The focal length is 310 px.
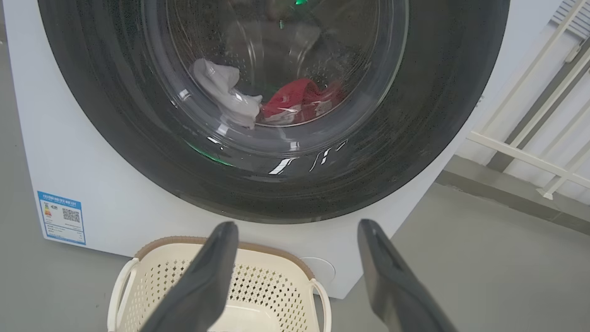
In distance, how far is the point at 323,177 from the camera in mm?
417

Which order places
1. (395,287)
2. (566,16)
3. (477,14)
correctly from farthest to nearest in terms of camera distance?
(566,16), (477,14), (395,287)

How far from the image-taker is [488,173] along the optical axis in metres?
1.56

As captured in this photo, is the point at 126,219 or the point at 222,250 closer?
the point at 222,250

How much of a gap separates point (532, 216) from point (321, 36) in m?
1.62

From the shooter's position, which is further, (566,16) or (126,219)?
(566,16)

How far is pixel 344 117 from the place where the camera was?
441 millimetres

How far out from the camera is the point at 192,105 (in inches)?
16.81

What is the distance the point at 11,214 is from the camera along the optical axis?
1.841 ft

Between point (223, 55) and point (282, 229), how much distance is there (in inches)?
11.54

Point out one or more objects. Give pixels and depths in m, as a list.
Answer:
- white railing (587,85): 1.316 m

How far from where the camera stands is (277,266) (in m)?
0.54

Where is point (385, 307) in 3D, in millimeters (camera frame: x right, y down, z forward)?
(23, 36, 74)

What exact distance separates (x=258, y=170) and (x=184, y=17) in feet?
0.76

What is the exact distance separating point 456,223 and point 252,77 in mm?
1022

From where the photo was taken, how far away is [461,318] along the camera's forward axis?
2.434ft

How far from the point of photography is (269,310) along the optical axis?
568 mm

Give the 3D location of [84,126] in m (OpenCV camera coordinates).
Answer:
(-0.284, -0.053, 0.416)
